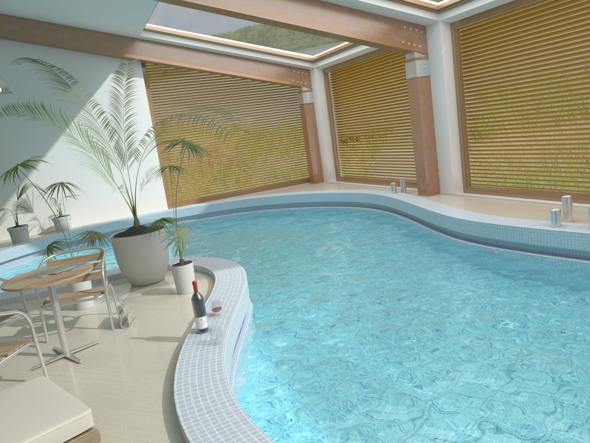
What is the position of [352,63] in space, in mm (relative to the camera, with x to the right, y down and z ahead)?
(1362, -3743, 12136)

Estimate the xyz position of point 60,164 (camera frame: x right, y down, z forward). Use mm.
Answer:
(-5469, -1322, 11901)

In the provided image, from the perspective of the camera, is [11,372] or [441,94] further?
[441,94]

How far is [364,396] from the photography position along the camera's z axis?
11.6ft

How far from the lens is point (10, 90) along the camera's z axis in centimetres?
898

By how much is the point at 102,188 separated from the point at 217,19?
1000 cm

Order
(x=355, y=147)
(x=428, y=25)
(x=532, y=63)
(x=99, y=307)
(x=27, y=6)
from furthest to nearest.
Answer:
(x=355, y=147)
(x=27, y=6)
(x=428, y=25)
(x=532, y=63)
(x=99, y=307)

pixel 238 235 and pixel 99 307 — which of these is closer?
pixel 99 307

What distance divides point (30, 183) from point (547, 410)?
11652mm

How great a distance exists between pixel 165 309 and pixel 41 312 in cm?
112

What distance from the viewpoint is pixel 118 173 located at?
40.8ft

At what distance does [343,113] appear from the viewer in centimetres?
1350

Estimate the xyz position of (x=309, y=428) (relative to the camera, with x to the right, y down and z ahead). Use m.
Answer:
(0.09, 1.32, 3.26)

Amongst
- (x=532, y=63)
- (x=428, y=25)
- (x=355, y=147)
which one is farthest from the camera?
(x=355, y=147)

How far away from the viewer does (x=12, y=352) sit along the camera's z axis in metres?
3.58

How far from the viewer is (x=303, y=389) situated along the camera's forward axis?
12.3ft

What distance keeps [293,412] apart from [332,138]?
10971 millimetres

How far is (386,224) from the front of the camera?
351 inches

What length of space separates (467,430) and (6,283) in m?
3.59

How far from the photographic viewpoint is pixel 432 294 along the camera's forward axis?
5284mm

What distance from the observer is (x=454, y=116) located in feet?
30.1

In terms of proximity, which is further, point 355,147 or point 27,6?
point 355,147

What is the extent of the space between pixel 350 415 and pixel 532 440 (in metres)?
1.08
